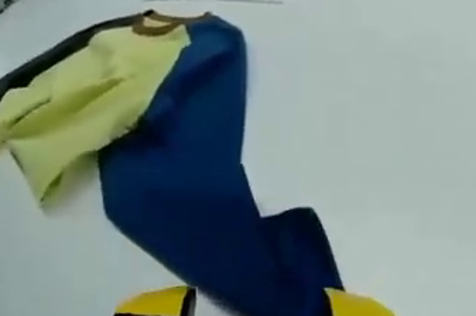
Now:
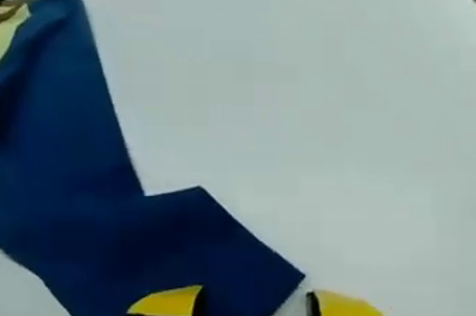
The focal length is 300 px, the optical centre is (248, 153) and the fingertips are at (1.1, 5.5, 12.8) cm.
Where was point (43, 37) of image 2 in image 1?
[208, 67]
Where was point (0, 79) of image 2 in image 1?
[164, 97]
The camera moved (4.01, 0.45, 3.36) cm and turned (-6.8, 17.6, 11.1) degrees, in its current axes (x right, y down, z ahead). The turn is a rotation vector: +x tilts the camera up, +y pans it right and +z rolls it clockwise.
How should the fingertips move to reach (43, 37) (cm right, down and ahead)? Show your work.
Match in image 1: (208, 67)
Lens distortion: too large to triangulate
Depth by eye: about 20.2 cm
Right of the camera: about -18.0 cm
Down from the camera: about -10.1 cm
From the fingertips = (right, down, depth) - fingertips = (-18.0, -10.1, 20.2) - (1.1, 5.5, 12.8) = (-19.1, -15.6, 7.4) cm
Would the fingertips close on that exact spot? no
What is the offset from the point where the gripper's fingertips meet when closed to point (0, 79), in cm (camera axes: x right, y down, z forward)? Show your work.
Match in image 1: (164, 97)
Lens distortion: too large to triangulate
Depth by eye: about 16.9 cm
Right of the camera: about -19.3 cm
Down from the camera: about -5.8 cm
From the fingertips = (right, down, depth) - fingertips = (-19.3, -5.8, 16.9) - (1.1, 5.5, 12.8) = (-20.4, -11.3, 4.1) cm
Would the fingertips close on that exact spot? no
